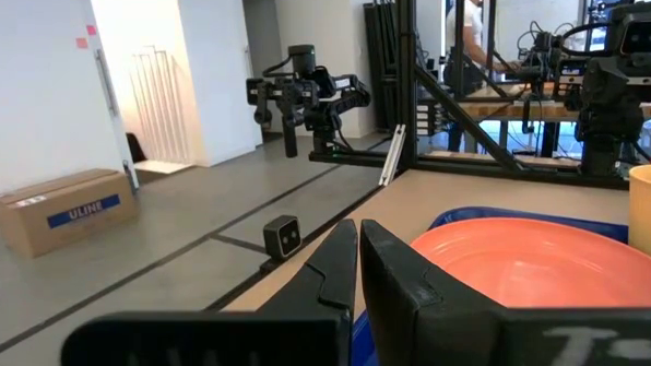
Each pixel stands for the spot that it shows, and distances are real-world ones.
Q1. Can you estimate how far pixel [194, 91] is from pixel [649, 15]? Roughly is fine. Write numbers in words.
A1. Twelve feet

Q2. Can you estimate how far pixel [332, 39] is from pixel [189, 143]? Roughly is fine. Write numbers in words.
A2. Six feet

Q3. Can you estimate how far pixel [205, 7] is from pixel [512, 243]? Roughly is fine. Write numbers in words.
A3. Thirteen feet

